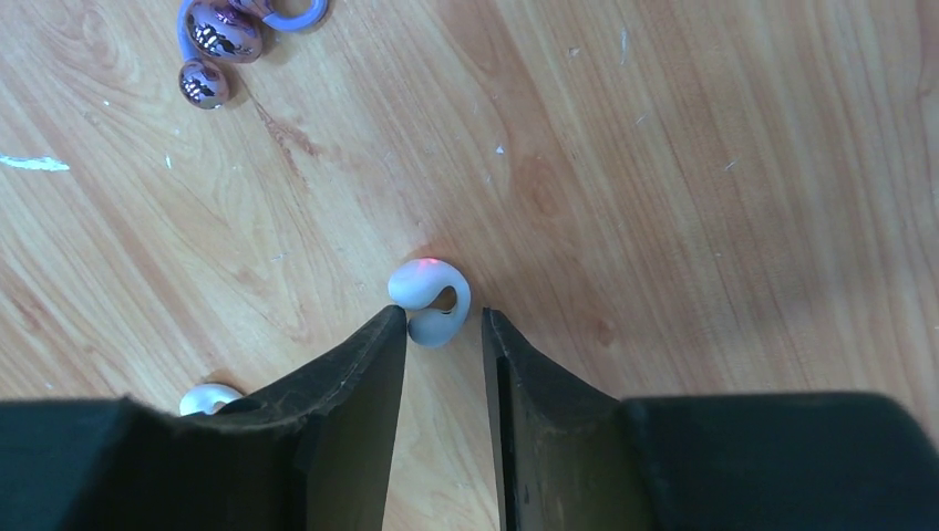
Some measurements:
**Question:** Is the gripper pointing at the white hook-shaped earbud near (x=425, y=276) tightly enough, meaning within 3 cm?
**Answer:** Yes.

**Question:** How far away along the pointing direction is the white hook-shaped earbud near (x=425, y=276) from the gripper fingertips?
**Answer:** Measured along the approach axis, the fingertips are short of the white hook-shaped earbud near (x=425, y=276) by 0.7 cm.

